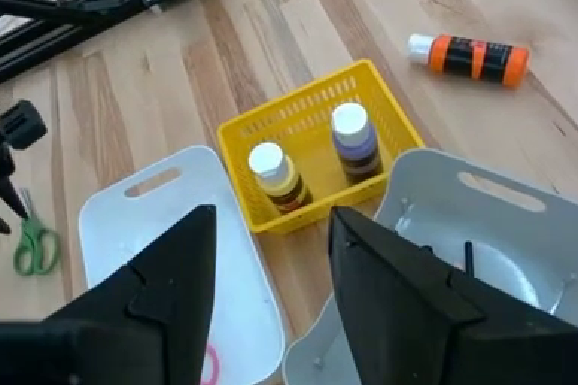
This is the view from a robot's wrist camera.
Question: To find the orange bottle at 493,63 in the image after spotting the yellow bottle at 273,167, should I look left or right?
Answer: right

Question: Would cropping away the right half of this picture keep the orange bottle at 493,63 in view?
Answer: no

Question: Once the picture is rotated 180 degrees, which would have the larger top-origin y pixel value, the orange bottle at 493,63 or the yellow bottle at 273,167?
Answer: the orange bottle

